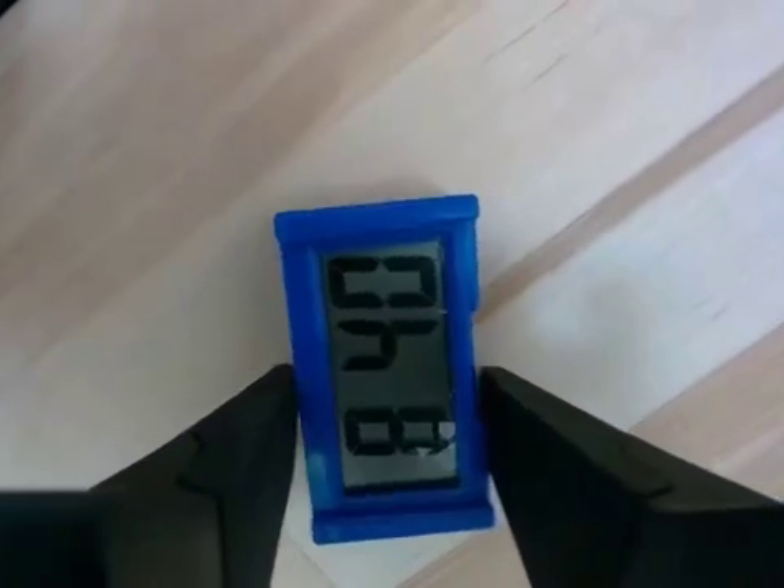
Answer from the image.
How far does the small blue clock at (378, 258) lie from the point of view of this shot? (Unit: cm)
9.5 cm

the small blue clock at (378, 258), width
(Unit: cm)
3.2 cm

